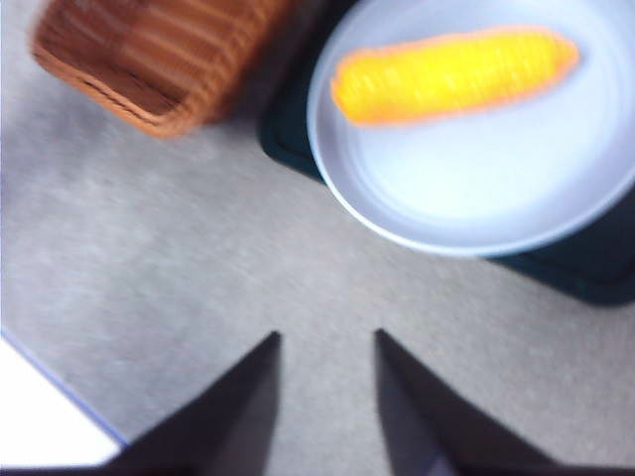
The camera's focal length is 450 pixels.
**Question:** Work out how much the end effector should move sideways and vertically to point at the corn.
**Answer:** Shift 70 millimetres to the right and 66 millimetres up.

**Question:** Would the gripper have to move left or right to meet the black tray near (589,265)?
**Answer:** Right.

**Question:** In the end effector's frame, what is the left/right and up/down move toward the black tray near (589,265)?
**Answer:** To center the black tray near (589,265) on the tool axis, the gripper moves 145 millimetres to the right and 32 millimetres down.

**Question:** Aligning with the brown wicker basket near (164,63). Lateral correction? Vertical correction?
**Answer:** Jog 134 millimetres to the left and 71 millimetres up.

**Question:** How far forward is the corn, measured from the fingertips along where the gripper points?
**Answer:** About 167 millimetres, forward only.

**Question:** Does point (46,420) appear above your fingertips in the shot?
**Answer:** No.

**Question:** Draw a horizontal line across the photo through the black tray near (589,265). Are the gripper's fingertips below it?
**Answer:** Yes.

